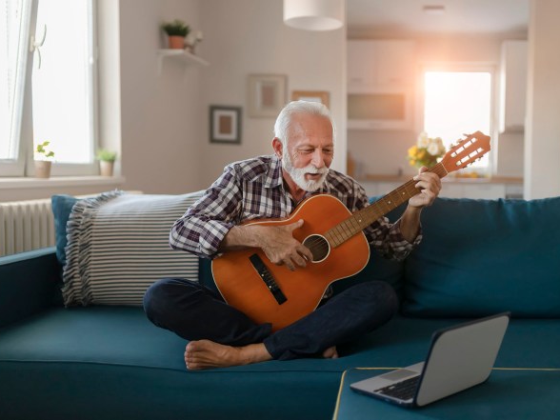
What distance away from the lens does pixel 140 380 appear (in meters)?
1.70

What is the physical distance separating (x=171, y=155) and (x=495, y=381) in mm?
3771

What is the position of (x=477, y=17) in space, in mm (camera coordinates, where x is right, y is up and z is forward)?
(2016, 1962, 6721)

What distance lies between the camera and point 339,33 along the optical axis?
5562 millimetres

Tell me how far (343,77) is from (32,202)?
3.34 meters

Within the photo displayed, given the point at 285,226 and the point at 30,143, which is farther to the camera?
the point at 30,143

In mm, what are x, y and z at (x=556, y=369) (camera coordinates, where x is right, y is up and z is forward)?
(670, -385, 1595)

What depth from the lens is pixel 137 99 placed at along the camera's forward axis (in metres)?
4.24

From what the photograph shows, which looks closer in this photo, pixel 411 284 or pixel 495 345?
pixel 495 345

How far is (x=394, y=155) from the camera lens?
25.1ft

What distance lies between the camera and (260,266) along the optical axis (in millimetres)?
1908

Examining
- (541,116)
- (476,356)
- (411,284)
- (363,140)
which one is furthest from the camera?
(363,140)

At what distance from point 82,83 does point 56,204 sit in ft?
5.44

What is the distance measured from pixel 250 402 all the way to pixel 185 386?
17cm

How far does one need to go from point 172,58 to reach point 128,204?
8.90 feet

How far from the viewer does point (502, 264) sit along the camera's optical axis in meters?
2.12

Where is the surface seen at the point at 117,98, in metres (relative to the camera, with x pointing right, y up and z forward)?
(-0.97, 0.67, 3.96)

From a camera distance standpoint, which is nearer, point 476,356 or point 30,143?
point 476,356

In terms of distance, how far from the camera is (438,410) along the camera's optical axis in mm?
1287

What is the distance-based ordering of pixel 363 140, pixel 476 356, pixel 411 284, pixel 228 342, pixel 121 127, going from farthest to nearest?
pixel 363 140
pixel 121 127
pixel 411 284
pixel 228 342
pixel 476 356

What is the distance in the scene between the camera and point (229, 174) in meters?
2.05

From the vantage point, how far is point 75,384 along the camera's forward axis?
5.72ft

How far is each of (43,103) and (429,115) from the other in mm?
5243
